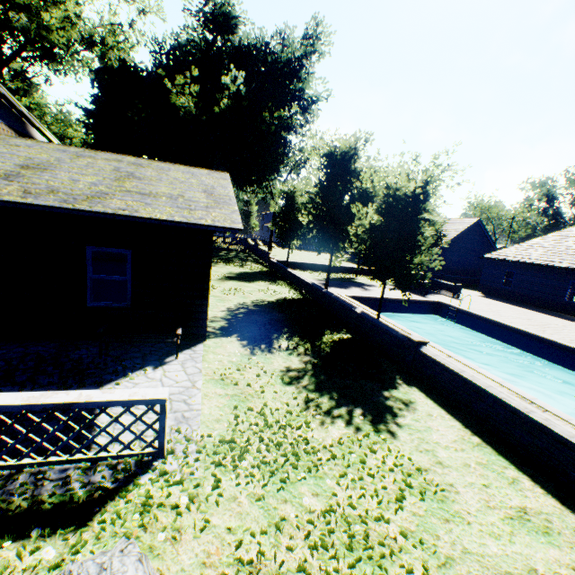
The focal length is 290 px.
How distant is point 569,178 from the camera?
2995 inches

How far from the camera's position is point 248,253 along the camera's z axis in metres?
38.0

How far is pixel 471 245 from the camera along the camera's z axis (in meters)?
35.5

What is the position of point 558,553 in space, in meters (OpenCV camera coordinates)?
(3.43, 3.37, 3.64)

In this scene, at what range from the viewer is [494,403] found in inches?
236

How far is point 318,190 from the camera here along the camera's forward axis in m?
16.7

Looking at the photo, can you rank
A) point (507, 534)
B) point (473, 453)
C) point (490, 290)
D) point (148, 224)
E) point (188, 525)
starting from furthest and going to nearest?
1. point (490, 290)
2. point (148, 224)
3. point (473, 453)
4. point (507, 534)
5. point (188, 525)

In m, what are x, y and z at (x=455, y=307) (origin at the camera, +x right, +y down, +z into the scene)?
(11.11, 1.33, 18.97)

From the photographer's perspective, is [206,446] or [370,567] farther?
[206,446]

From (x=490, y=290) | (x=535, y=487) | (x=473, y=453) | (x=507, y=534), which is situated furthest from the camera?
(x=490, y=290)

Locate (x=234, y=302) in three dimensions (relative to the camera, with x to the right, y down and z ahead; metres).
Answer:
(-2.47, 0.70, 13.52)

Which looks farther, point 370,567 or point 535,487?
point 535,487

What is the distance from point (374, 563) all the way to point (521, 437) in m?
4.13

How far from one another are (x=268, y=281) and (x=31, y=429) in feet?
52.9

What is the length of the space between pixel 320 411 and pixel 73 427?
4.21 meters

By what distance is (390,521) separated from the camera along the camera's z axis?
12.4ft

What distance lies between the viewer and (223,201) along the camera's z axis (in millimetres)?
8508

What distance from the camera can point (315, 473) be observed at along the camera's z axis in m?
4.31

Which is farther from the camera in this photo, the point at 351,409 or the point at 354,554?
the point at 351,409

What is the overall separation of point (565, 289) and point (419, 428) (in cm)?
2418

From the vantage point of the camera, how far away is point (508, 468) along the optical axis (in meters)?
5.01

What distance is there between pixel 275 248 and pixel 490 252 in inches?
1343

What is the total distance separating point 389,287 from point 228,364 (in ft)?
64.5
